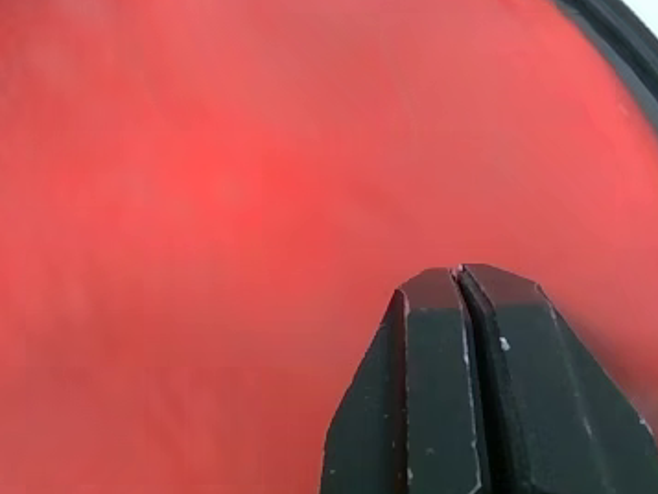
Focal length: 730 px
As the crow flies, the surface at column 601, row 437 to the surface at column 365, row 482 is 2.1 cm.
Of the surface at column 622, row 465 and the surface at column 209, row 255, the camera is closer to the surface at column 622, row 465.
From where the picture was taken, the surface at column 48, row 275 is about 11.1 cm away.
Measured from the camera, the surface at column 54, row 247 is 11.2 cm away.
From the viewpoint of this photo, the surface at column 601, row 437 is 6.5 cm away.
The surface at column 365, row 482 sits 6.3 cm from the camera.
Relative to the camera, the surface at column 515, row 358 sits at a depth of 7.0 cm.
